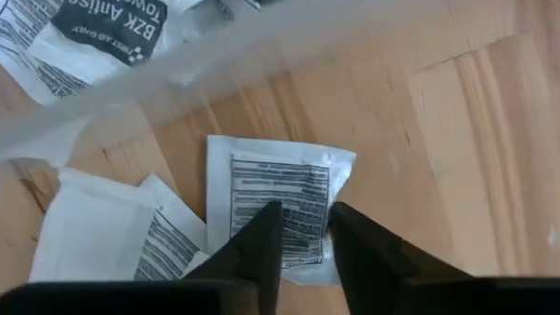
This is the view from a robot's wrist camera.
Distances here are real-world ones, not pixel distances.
How far does the spot at pixel (x=476, y=107) sit from the spot at pixel (x=457, y=145)? -> 0.012 m.
Depth to the spot at pixel (x=518, y=34), please. -> 0.088 m.
What is the distance between the camera and the spot at pixel (x=457, y=145)? -> 0.093 m.
Which of the spot at pixel (x=476, y=107) and the spot at pixel (x=377, y=308) is the camera farther from? -> The spot at pixel (x=476, y=107).
Estimate the true distance between the spot at pixel (x=193, y=115) and the spot at pixel (x=140, y=197). -> 0.028 m.
Please estimate how far the spot at pixel (x=518, y=34) lies from the spot at pixel (x=347, y=208). -> 0.071 m.
